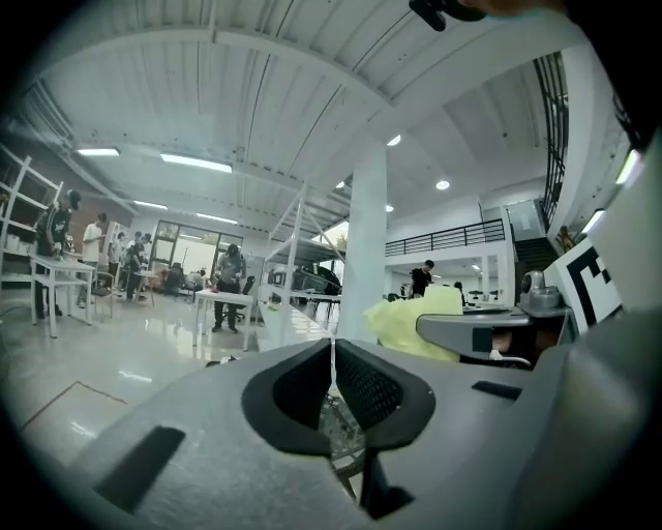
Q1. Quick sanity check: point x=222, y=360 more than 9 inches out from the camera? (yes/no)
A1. Yes.

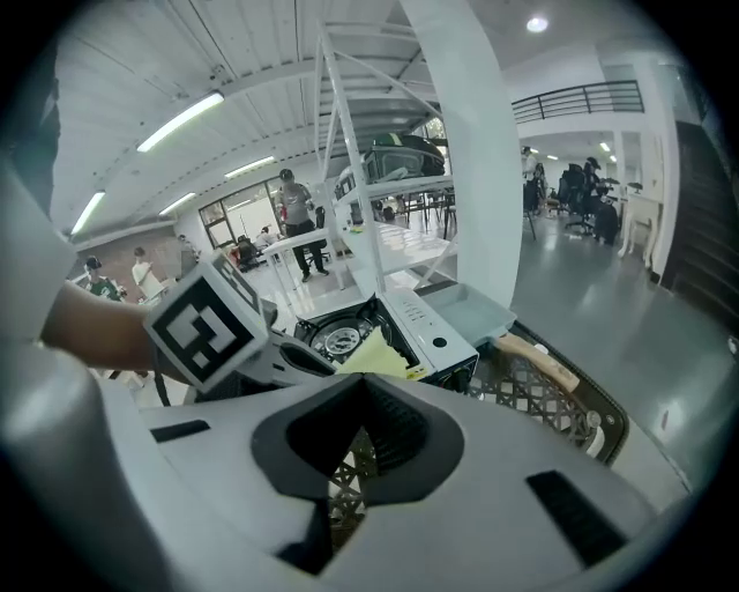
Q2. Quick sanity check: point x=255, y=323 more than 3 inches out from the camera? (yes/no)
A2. Yes.

